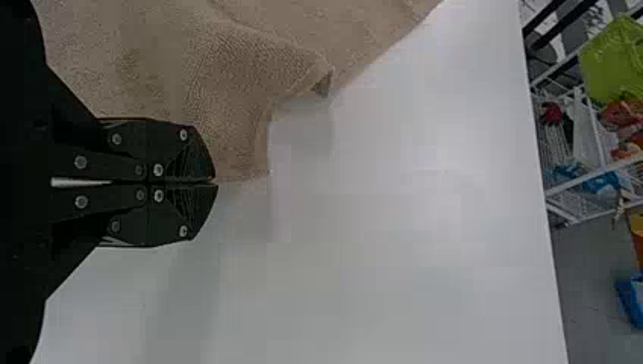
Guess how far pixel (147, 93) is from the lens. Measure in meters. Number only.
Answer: 0.230
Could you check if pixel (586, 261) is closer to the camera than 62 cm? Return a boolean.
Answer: false
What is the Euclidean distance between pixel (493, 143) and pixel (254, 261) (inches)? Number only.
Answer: 10.8
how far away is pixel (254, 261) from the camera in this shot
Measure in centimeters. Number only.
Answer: 21.2
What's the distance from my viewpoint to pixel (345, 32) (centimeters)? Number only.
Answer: 33.5
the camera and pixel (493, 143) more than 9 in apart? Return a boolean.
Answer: true
